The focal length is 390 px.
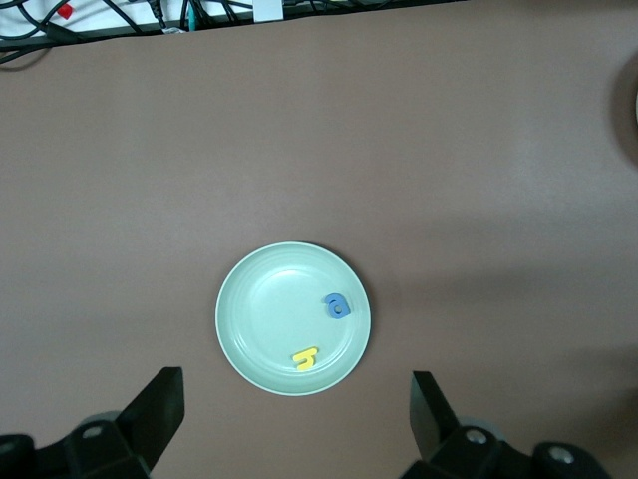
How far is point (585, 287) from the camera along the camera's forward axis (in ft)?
1.621

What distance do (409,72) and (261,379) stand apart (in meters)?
0.443

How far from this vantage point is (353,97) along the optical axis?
0.500 m

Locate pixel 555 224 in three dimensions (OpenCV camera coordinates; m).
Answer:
(0.300, -0.025, 0.492)

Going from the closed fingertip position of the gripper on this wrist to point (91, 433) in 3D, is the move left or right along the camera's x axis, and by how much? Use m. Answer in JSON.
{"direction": "left", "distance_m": 0.051}

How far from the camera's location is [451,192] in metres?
0.498

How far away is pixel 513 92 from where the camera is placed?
0.487 m

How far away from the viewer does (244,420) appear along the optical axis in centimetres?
53.3

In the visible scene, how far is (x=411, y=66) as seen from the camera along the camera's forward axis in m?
0.494

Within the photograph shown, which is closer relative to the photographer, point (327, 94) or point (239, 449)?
point (327, 94)

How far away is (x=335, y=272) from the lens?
503mm

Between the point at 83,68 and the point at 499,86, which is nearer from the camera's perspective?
the point at 499,86

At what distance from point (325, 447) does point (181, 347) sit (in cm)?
24.1

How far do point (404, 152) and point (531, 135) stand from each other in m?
0.162

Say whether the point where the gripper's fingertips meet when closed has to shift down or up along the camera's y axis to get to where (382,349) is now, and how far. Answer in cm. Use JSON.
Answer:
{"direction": "down", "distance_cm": 7.9}

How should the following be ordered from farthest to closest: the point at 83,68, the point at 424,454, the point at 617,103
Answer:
the point at 83,68
the point at 617,103
the point at 424,454

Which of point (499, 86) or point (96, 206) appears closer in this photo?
point (499, 86)

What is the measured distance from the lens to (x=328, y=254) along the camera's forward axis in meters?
0.488

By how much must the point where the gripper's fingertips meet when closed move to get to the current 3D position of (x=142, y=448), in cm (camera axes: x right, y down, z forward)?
(-4.4, 0.0, -4.8)

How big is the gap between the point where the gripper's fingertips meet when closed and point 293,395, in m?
0.361

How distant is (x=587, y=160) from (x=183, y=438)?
25.81 inches

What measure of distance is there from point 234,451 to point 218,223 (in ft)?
1.046

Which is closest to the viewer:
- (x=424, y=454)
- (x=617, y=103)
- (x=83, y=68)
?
(x=424, y=454)

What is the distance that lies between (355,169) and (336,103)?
0.292 ft

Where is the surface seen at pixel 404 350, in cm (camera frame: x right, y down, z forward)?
(10.9, 14.2, 51.3)

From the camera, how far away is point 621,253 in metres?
0.489

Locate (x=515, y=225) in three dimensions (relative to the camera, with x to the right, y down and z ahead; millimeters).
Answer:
(250, -24, 495)
